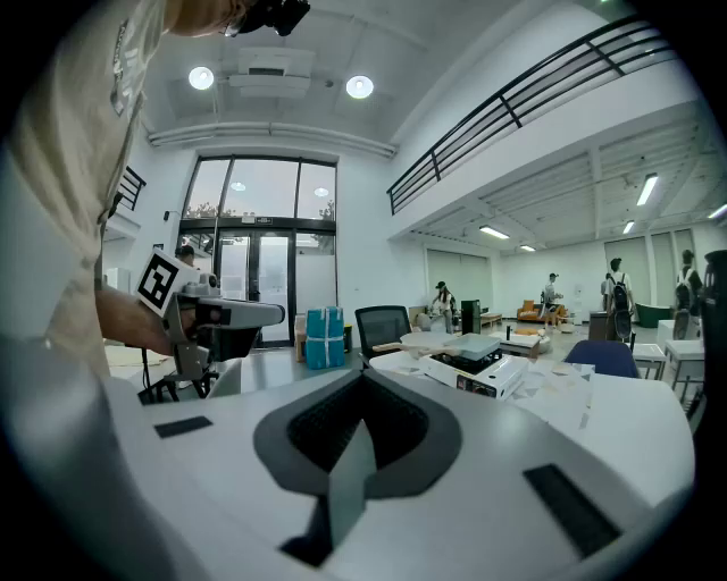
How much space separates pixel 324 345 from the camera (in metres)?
2.352

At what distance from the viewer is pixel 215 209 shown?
2.757 meters

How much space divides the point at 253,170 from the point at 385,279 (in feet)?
13.104

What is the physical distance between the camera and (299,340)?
259.4cm

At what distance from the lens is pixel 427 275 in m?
4.288

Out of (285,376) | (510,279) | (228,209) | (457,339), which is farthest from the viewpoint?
(510,279)

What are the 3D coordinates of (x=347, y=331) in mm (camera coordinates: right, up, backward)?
(-343, -971, -3457)

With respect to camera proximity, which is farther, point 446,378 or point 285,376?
point 285,376

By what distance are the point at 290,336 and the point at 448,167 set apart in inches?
167.97

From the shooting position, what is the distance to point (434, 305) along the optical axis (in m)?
4.281

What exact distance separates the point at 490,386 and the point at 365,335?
1.005 metres

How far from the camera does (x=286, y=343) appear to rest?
3285 mm

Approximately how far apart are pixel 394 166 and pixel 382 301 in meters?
3.466

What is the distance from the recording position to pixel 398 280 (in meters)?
4.004

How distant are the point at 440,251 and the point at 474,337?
14.488 feet

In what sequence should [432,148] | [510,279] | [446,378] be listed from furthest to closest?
[510,279] → [432,148] → [446,378]

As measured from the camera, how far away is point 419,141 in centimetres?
291.2

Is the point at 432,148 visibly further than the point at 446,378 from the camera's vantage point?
Yes

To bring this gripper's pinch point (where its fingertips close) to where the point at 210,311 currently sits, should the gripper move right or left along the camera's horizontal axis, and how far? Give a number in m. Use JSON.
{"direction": "left", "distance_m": 0.175}

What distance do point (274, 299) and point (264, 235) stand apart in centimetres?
134.2

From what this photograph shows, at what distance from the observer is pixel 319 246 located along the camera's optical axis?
3.621 metres

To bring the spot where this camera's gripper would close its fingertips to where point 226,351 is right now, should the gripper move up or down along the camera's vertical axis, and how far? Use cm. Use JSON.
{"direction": "down", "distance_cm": 4.3}

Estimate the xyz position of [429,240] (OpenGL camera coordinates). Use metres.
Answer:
(1.797, 1.223, -4.394)

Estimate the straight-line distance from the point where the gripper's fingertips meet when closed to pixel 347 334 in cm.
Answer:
349.4

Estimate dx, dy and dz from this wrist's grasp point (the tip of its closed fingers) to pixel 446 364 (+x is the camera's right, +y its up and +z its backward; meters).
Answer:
(0.311, -0.239, -0.450)

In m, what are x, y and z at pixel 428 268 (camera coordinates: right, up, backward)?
(1.739, 0.445, -4.394)

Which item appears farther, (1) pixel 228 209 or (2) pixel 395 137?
(2) pixel 395 137
